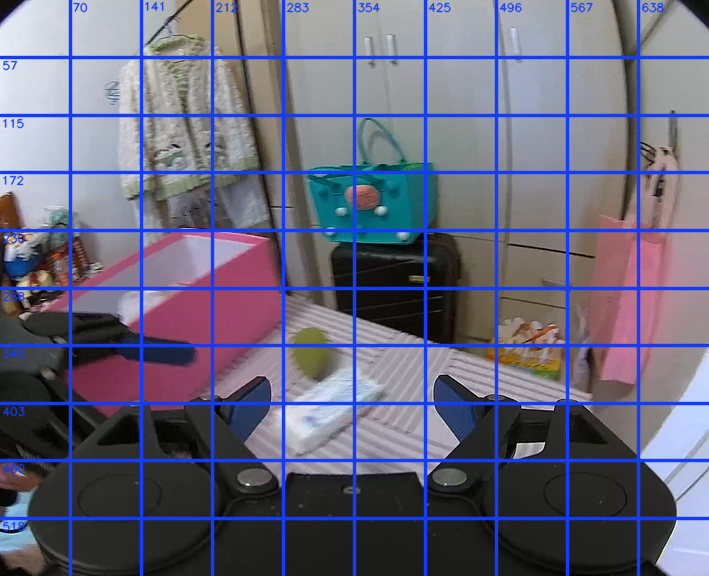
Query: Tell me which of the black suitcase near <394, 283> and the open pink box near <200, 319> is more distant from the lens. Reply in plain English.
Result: The black suitcase is more distant.
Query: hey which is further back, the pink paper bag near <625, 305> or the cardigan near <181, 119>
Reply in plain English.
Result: The cardigan, I'd say.
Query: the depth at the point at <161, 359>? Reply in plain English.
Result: Its depth is about 7.8 in.
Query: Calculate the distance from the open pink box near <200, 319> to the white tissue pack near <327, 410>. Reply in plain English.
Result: Approximately 6.0 in.
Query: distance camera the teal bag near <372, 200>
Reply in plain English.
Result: 32.1 in or so.
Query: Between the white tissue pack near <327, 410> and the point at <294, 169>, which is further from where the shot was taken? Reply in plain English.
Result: The point at <294, 169> is further away.
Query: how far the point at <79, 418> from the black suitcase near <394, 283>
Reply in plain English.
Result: They're about 33.0 in apart.
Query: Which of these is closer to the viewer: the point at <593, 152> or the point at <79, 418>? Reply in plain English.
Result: the point at <79, 418>
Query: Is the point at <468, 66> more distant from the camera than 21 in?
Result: Yes
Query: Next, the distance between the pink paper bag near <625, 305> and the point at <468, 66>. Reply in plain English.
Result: Around 28.2 in.
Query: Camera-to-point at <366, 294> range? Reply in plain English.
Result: Approximately 37.5 in.
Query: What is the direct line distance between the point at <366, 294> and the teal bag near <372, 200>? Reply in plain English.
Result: ~10.8 in
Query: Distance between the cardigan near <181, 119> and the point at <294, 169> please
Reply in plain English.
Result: My estimate is 20.9 in.
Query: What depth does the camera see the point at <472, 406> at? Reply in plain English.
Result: The camera is 4.1 in from the point at <472, 406>.
